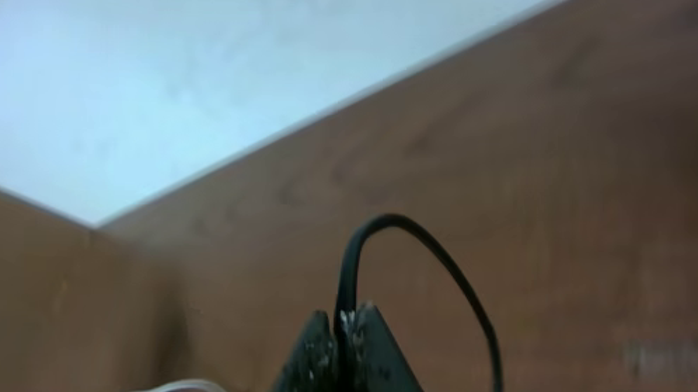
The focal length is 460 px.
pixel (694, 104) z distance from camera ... 28.7 centimeters.
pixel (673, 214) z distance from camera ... 26.9 centimeters.
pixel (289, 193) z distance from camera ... 55.0 centimeters.
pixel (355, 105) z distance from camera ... 54.0 centimeters.
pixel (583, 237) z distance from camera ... 29.7 centimeters.
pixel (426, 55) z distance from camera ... 47.9 centimeters.
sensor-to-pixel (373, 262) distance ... 40.7 centimeters.
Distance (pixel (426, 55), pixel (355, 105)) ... 10.5 centimeters.
